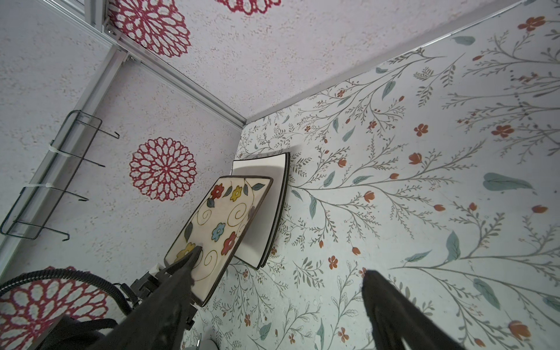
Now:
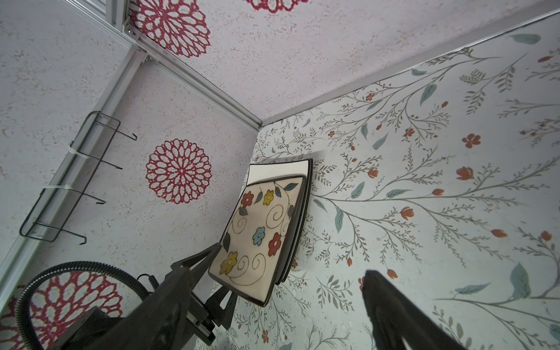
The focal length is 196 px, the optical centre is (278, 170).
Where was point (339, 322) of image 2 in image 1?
[312, 298]
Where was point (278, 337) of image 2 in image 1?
[259, 319]
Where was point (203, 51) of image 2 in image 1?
[184, 51]
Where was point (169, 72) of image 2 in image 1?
[151, 71]
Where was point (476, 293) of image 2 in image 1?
[421, 259]
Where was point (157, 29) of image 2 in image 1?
[138, 29]
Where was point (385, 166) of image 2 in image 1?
[352, 155]
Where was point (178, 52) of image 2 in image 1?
[160, 51]
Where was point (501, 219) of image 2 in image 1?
[441, 196]
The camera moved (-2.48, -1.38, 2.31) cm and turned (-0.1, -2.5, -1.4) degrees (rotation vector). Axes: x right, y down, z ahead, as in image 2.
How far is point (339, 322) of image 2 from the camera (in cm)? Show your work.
In image 1: (312, 298)
Lens distortion: small, but non-square pixels can throw off triangulation
Estimated depth ~ 26.7 cm
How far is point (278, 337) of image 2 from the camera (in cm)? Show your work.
In image 1: (259, 319)
Lens distortion: small, but non-square pixels can throw off triangulation
Estimated depth ~ 32.5 cm
